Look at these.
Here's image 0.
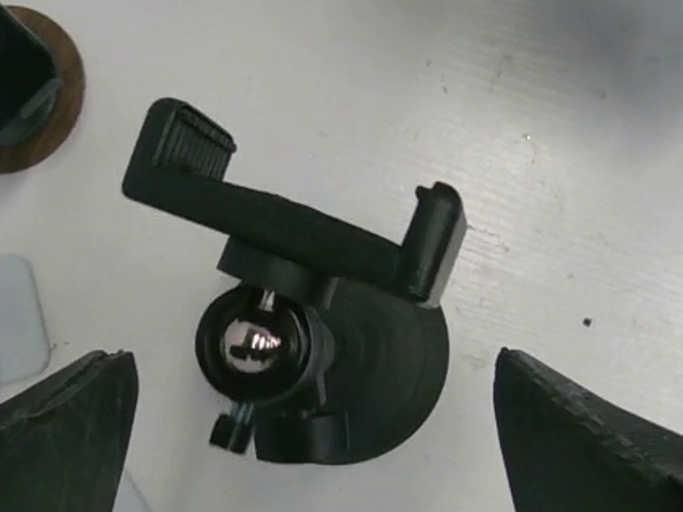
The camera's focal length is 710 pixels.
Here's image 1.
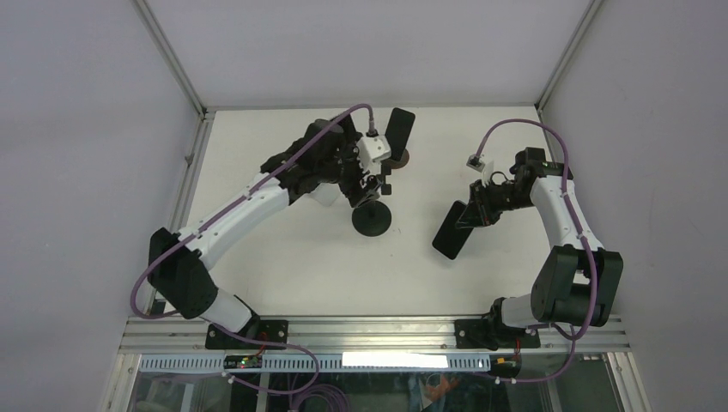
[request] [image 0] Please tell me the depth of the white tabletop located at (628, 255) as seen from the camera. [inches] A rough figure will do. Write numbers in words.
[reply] Fourteen inches
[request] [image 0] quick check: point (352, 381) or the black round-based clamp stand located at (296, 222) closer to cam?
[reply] The black round-based clamp stand located at (296, 222)
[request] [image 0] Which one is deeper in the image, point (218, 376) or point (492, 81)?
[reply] Point (492, 81)
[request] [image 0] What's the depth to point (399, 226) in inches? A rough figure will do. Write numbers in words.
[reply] Fourteen inches
